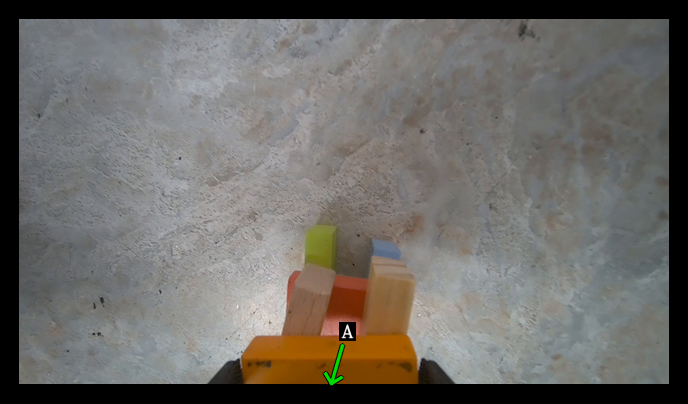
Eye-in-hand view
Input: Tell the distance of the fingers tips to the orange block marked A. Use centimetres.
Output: 1.1 cm
